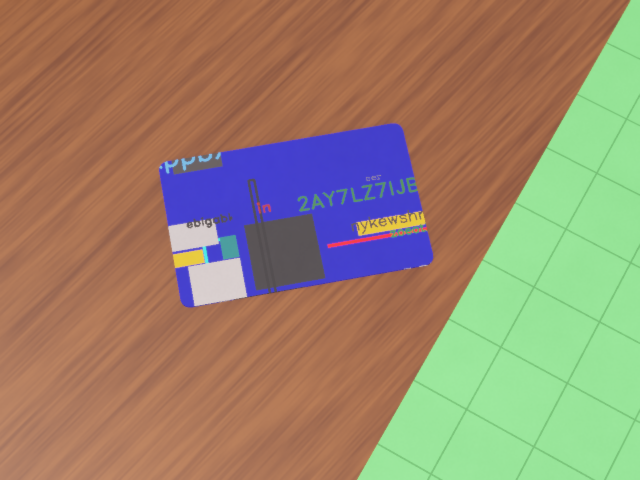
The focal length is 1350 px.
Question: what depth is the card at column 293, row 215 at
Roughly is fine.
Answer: 0.46 m.

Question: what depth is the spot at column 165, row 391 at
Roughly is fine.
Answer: 0.44 m.

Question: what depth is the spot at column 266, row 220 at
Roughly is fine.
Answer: 0.46 m.

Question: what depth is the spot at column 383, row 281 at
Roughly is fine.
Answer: 0.45 m.

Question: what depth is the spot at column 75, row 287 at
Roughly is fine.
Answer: 0.45 m.

